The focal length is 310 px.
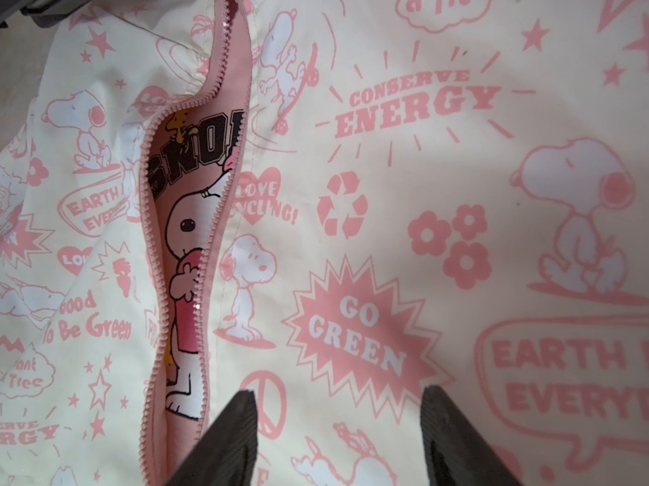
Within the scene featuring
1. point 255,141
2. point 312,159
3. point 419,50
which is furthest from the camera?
point 255,141

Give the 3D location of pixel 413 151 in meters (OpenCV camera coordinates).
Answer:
(0.038, -0.036, 0.129)

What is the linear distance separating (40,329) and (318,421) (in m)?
0.223

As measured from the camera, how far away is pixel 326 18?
0.499 ft

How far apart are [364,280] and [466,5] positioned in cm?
11.2

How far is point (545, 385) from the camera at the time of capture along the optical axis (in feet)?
0.344

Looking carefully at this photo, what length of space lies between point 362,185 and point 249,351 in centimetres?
9.6

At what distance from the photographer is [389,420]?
12.6cm

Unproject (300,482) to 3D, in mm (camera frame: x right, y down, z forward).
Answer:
(-10, 102, 143)

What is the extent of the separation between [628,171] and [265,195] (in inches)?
5.87

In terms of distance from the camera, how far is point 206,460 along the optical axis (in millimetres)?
69

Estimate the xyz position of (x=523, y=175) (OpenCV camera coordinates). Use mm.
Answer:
(74, -23, 112)

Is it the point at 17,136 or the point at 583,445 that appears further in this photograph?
the point at 17,136

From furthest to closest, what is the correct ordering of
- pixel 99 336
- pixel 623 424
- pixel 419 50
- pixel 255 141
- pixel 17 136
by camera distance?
pixel 17 136, pixel 99 336, pixel 255 141, pixel 419 50, pixel 623 424

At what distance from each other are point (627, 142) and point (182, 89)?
22.0 centimetres

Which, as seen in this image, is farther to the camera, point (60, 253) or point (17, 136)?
point (17, 136)

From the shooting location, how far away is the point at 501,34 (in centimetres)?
11.5

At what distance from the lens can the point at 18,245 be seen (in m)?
0.240

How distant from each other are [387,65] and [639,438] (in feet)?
0.502

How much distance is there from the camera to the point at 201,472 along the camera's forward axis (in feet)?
0.216

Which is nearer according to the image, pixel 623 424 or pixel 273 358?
pixel 623 424

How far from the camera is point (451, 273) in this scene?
0.121m

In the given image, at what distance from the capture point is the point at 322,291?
14.6 centimetres
